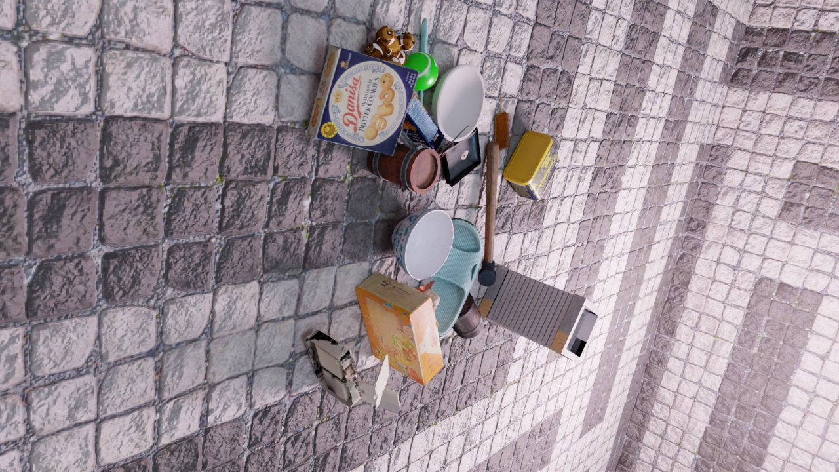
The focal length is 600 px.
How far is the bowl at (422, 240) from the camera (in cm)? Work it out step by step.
Edge pixels: (422, 210), (422, 280)
True size ≈ 13.9 cm
Apparent size = 280 - 210 = 70 px
Distance from the camera = focal length * true size / apparent size = 600 * 13.9 / 70 = 119.1 cm
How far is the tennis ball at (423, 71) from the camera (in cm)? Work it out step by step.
Edge pixels: (413, 52), (429, 88)
True size ≈ 6.9 cm
Apparent size = sqrt((429 - 413)^2 + (88 - 52)^2) = 39 px
Distance from the camera = focal length * true size / apparent size = 600 * 6.9 / 39 = 106.2 cm
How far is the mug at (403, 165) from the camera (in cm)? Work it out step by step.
Edge pixels: (367, 158), (440, 173)
True size ≈ 13.1 cm
Apparent size = sqrt((440 - 367)^2 + (173 - 158)^2) = 75 px
Distance from the camera = focal length * true size / apparent size = 600 * 13.1 / 75 = 104.8 cm
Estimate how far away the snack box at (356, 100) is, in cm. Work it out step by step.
Edge pixels: (374, 57), (350, 146)
True size ≈ 14.6 cm
Apparent size = sqrt((374 - 350)^2 + (146 - 57)^2) = 92 px
Distance from the camera = focal length * true size / apparent size = 600 * 14.6 / 92 = 95.2 cm
